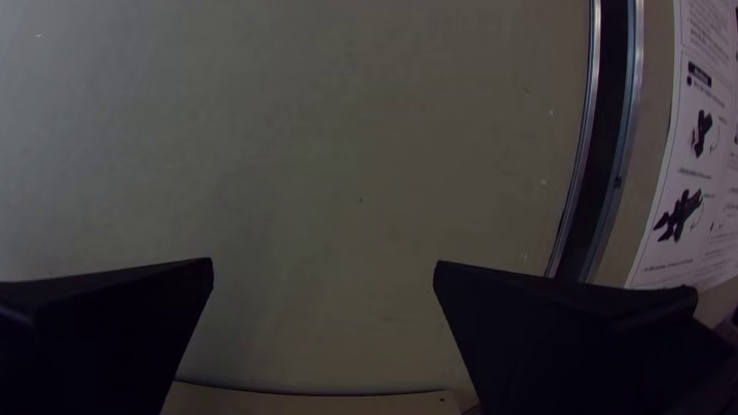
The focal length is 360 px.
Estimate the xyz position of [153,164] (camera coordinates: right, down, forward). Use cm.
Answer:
(-24.3, -4.6, 34.7)

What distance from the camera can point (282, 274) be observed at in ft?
1.359

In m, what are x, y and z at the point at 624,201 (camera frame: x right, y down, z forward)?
(0.402, 0.000, 0.448)

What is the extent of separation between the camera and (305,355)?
0.460 metres

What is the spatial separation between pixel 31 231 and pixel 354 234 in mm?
477

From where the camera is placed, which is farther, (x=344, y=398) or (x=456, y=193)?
(x=344, y=398)

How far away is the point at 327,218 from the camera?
1.309 feet

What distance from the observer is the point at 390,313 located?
456mm

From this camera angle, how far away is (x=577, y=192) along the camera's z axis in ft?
1.436

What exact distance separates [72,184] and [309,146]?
0.317m

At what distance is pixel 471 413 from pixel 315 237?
474mm

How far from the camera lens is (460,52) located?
357 millimetres

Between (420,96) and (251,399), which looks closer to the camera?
(420,96)

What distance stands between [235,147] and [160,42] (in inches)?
5.86

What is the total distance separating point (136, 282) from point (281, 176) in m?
0.320

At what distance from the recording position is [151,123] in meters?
0.331

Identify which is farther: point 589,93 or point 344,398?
point 344,398

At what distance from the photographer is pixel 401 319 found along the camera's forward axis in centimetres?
46.3

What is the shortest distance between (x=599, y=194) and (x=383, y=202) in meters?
0.329

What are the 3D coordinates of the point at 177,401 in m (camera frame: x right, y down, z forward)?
(-0.260, 0.286, 0.397)

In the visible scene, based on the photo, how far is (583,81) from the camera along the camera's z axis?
1.278ft
